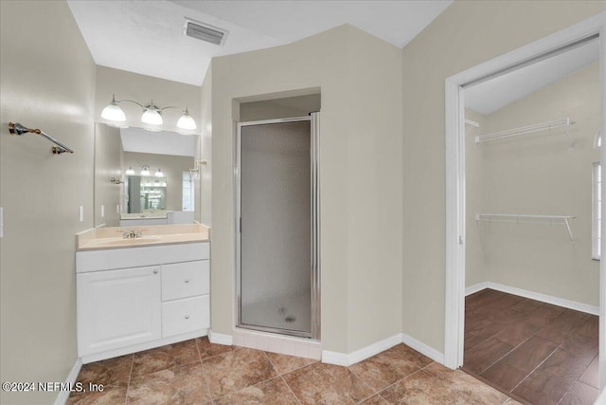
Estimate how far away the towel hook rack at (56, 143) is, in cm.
107.3
